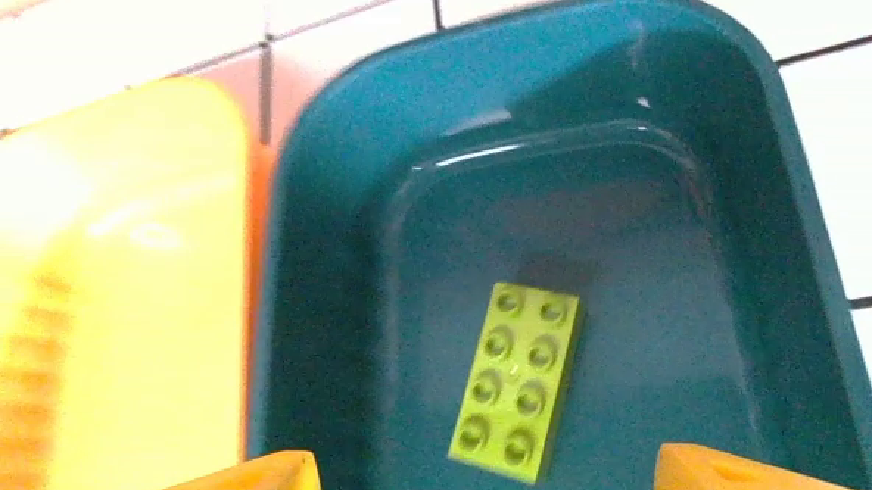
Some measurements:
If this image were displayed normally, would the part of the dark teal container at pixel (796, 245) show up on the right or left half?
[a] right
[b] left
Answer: a
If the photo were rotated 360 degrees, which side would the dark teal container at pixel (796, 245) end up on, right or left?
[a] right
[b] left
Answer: a
